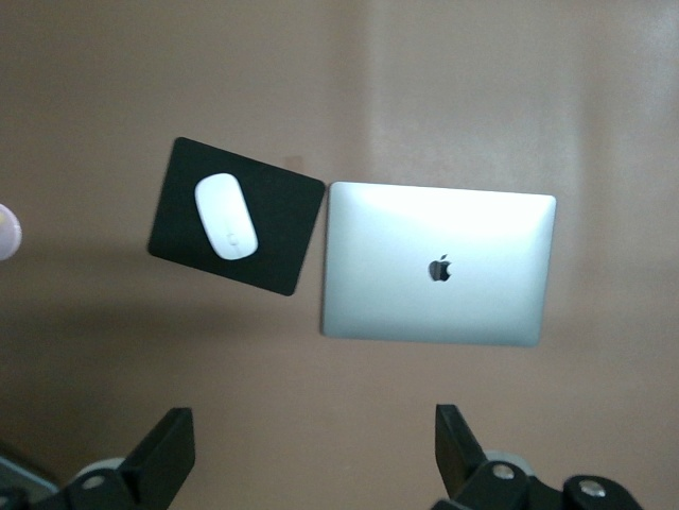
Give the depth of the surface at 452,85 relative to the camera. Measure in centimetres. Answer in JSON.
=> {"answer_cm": 52.9}
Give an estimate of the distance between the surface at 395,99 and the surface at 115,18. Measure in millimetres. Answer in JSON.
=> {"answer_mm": 364}
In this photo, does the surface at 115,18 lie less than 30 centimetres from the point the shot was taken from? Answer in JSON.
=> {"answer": false}
